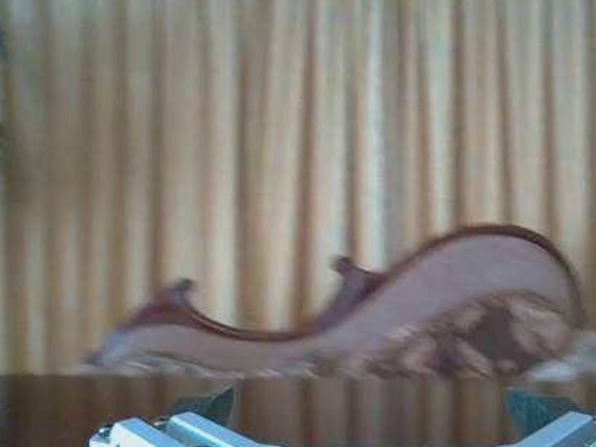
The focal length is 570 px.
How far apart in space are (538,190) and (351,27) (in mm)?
1092

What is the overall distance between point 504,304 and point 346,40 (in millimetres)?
1446

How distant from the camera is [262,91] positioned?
2614mm

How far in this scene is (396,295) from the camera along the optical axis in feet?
6.310

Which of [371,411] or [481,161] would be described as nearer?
[371,411]

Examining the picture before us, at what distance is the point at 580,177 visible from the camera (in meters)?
2.411

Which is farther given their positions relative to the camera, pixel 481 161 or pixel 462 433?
pixel 481 161

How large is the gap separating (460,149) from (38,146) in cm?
190.1

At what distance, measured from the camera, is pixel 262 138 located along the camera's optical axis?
8.564 ft

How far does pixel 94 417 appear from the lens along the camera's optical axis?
2.020ft

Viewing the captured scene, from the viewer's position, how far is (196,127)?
8.656 ft

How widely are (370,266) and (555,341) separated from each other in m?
0.979

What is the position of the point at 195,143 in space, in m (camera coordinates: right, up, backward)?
(-0.456, 0.352, -2.636)

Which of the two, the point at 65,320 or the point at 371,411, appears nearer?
the point at 371,411

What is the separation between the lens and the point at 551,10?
248.7 centimetres

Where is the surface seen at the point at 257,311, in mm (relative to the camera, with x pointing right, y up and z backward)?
(-178, -400, -2578)

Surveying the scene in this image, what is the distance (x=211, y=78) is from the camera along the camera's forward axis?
2636 millimetres

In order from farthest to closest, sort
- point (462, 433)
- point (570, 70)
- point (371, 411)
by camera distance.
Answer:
1. point (570, 70)
2. point (371, 411)
3. point (462, 433)

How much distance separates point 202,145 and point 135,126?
0.318 metres

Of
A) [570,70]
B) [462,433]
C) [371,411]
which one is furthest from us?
[570,70]

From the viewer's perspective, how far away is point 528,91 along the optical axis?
2.484m

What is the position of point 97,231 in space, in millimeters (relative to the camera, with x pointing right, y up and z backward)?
(-904, -41, -2663)

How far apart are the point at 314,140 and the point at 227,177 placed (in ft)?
1.375
